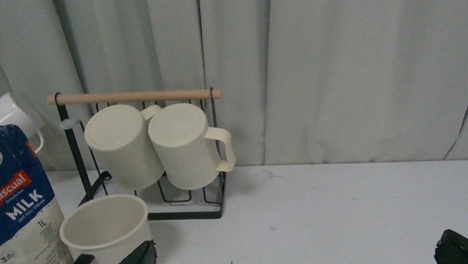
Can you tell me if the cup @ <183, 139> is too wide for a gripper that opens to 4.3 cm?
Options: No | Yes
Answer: Yes
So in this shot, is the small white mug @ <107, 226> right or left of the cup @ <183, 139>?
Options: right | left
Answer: left
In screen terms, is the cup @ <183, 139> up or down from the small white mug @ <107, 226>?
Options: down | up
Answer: up
